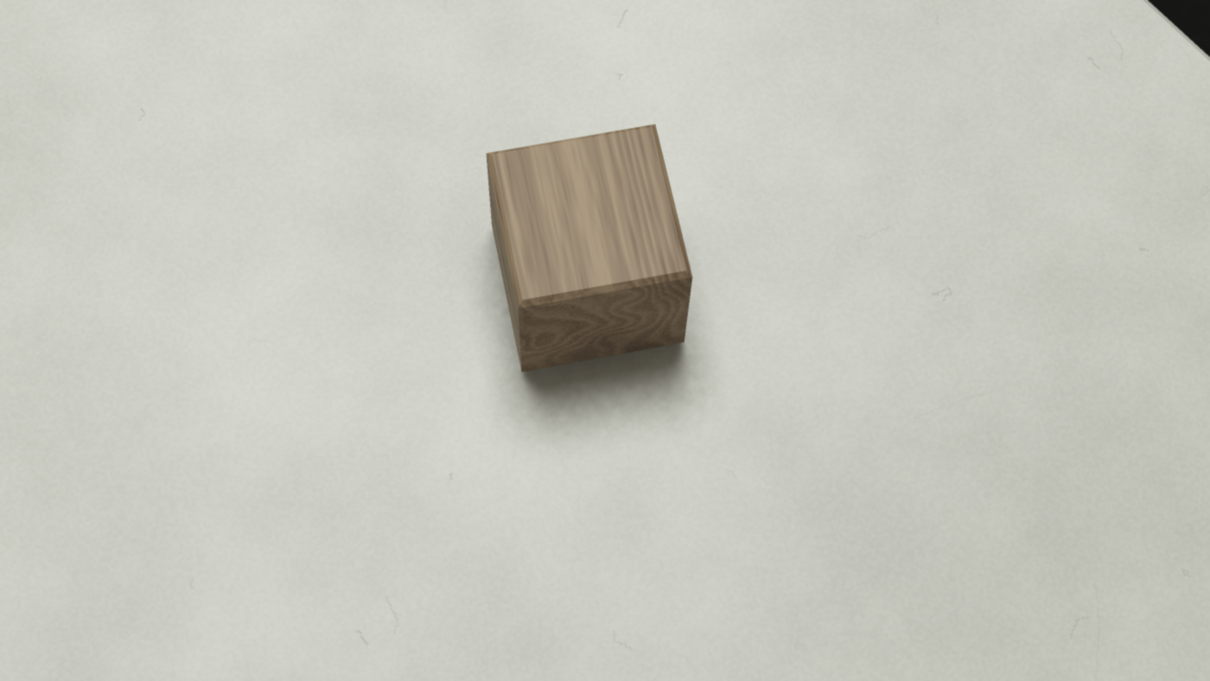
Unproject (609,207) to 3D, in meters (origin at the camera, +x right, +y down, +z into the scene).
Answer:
(0.001, -0.022, 0.350)

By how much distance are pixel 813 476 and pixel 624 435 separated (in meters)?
0.034

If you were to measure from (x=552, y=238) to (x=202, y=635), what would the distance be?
0.089m

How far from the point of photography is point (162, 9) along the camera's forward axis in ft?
1.306

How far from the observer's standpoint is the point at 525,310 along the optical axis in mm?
345

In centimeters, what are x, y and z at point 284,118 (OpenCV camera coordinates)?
(-6.0, -4.1, 38.9)

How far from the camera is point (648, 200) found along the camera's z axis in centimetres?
35.0

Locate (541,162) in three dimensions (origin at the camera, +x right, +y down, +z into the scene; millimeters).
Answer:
(-11, -30, 353)

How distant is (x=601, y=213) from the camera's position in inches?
13.76

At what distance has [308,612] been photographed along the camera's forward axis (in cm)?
35.2

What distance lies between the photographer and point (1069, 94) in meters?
0.394

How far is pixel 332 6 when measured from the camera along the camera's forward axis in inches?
15.71

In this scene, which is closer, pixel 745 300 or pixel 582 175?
pixel 582 175

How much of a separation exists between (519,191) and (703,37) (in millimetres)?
66

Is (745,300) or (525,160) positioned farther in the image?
(745,300)

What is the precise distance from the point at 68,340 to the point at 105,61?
2.26 inches

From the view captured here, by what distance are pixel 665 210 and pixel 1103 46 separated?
0.340 feet

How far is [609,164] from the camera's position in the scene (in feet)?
1.158

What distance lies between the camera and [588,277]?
34.5 centimetres
